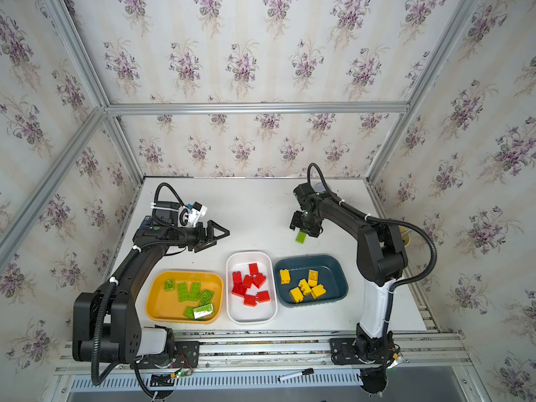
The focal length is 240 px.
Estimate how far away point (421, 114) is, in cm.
95.7
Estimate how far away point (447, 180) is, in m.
0.846
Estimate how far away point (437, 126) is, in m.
0.887
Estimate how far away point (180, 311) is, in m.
0.819
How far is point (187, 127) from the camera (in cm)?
110.2
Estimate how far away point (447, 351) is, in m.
0.770
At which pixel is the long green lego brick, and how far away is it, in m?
(183, 287), 0.866 m
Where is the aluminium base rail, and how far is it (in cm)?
(285, 364), 73.3 cm
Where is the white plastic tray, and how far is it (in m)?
(251, 275), 0.899 m
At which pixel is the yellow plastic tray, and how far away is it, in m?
(162, 305), 0.833 m
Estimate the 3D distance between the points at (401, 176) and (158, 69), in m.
1.092
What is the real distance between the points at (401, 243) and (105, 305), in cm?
60.4
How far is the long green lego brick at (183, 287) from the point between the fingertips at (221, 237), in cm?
24.6
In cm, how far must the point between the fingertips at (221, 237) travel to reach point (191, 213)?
12.6
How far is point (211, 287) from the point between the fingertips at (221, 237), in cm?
20.9
